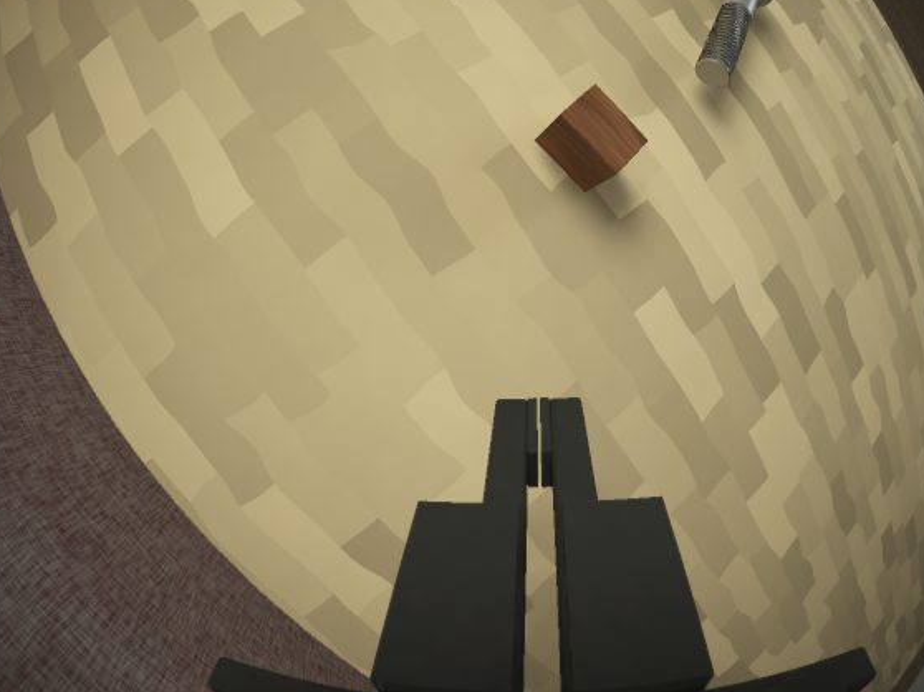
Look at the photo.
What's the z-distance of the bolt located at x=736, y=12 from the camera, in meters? 0.197 meters
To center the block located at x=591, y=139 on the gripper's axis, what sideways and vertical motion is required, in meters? 0.020 meters right, then 0.069 meters up
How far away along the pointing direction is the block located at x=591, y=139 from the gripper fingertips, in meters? 0.078 meters
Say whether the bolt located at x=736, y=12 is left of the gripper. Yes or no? no
